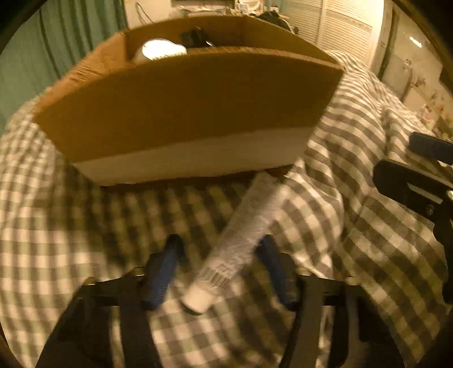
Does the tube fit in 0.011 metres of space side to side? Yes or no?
no
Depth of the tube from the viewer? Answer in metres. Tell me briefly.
Close to 0.112 metres.
